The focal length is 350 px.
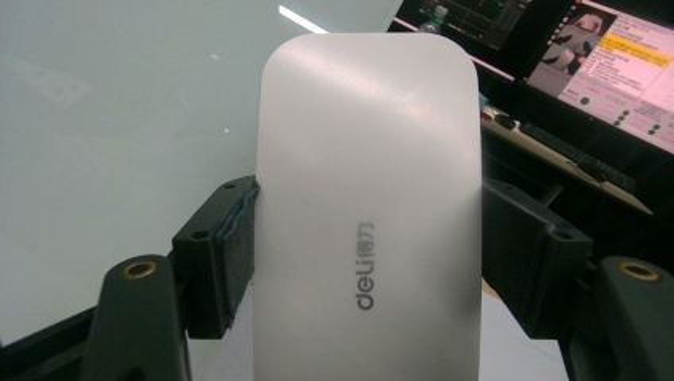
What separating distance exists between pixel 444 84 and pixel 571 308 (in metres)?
0.06

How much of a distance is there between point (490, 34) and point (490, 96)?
0.24m

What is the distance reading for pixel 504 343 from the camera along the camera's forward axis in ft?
1.15

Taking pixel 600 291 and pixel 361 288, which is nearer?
pixel 600 291

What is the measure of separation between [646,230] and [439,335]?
1.39m

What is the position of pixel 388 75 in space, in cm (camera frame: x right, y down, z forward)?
(1.5, -3.4, 10.0)

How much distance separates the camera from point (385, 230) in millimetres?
95

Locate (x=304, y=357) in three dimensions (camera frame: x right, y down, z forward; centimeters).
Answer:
(-0.8, 4.5, 9.3)

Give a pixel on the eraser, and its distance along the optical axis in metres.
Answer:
[369,197], 0.096 metres

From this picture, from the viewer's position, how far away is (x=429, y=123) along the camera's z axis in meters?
0.10

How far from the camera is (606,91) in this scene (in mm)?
1243

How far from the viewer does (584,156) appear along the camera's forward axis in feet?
4.37

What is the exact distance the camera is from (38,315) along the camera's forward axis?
0.575 feet

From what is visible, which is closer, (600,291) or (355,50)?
(600,291)

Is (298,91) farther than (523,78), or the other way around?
(523,78)

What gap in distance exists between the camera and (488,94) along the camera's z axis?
145.2 centimetres

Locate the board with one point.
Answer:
(120,103)

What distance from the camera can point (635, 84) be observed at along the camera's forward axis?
1.20 m

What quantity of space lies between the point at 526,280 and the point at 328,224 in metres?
0.05
